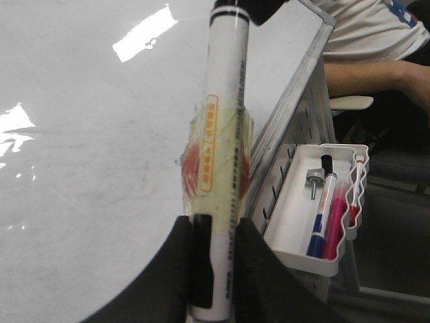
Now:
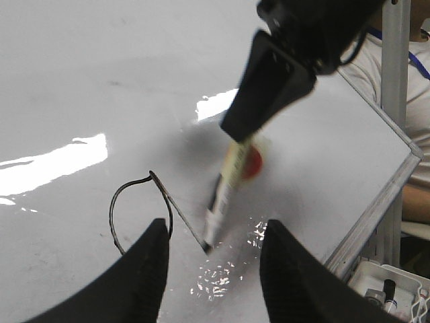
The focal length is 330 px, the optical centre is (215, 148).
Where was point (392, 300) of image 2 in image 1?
[332, 173]
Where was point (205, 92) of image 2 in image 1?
out of view
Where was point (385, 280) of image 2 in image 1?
[322, 157]
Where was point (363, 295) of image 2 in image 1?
[305, 177]
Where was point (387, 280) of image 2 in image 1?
[323, 156]
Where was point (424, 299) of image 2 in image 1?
[362, 164]
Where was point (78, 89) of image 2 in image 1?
out of view
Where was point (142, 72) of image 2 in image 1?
out of view
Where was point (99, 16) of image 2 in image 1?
out of view
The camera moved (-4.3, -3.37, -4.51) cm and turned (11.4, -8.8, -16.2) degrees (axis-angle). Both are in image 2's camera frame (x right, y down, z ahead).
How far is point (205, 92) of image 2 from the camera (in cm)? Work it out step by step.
In image 1: out of view, so can't triangulate
Estimated depth ≈ 35.4 cm
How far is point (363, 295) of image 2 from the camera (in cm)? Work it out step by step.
In image 1: (305, 177)
Lens distortion: small
Corrected for the turn = (305, 177) rotated by (-11.4, 8.8, 16.2) degrees = (345, 283)
Disparity in x = 345 − 363 = -18 px
Pixels from centre = 345 − 215 = 130 px
Depth = (focal length × move right − pixels from centre × move ahead) ÷ disparity = (330 × (-4.3) − 130 × (-4.51)) ÷ (-18) = (-1419 − (-586.3)) ÷ (-18) = -832.7 ÷ (-18) = 46.3 cm
